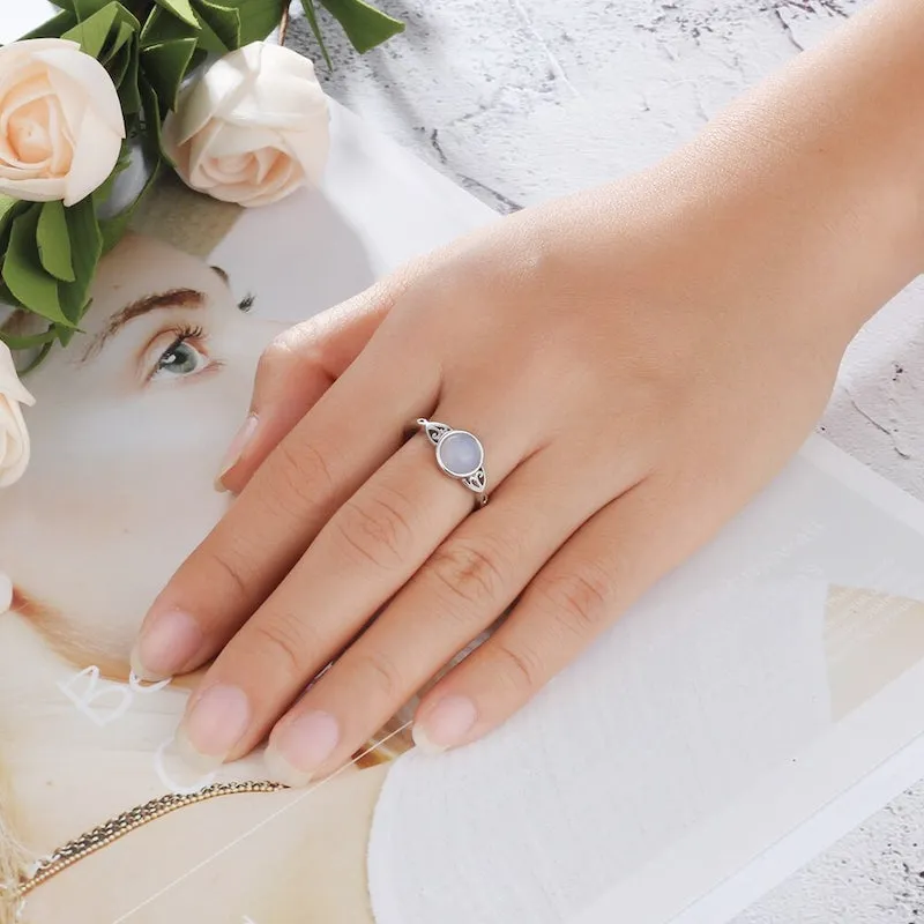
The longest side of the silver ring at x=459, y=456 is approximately 2.0 centimetres.
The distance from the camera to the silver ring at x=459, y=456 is 33.1 centimetres.
